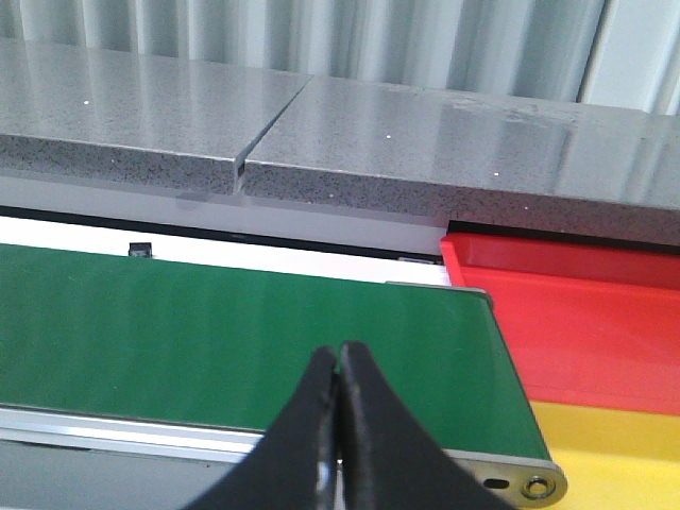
Sideways adjustment for the yellow tray near 617,457 in inches?
Answer: right by 6.9 inches
Gripper aimed at the green conveyor belt near 125,337, within 2 inches?
Answer: no
Based on the wrist camera, what up or down move of the end effector aligns it with the yellow tray near 617,457 in inches?
Answer: down by 7.0 inches
Is the red tray near 589,316 sitting left or right of the fingertips?
Answer: right
What forward advance puts the fingertips level with the green conveyor belt near 125,337 in inches?
Answer: 6.4 inches
